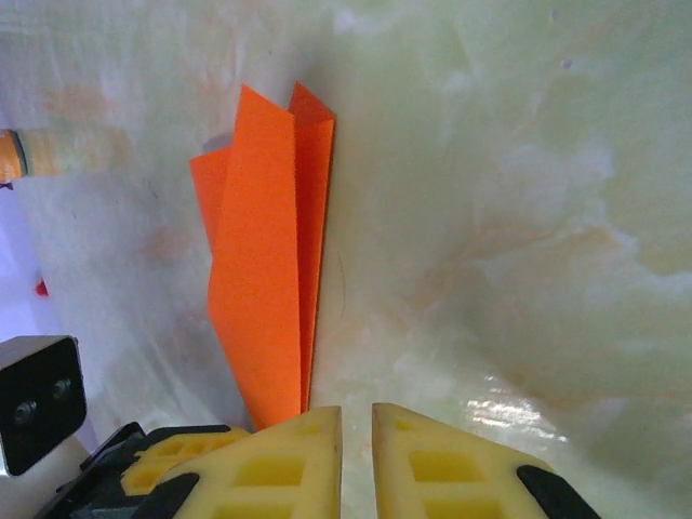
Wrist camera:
If I wanted my jaws lined up with the paper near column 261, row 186, how far would I slide sideways? Tell me briefly. Answer: That's 2.7 centimeters left.
Up-down offset from the TCP line to the paper, per the wrist camera? Tell me briefly. Answer: Go 4.1 centimeters up.
How far is the paper from where the picture was taken? Tell me briefly. Answer: It's 11.9 centimeters away.
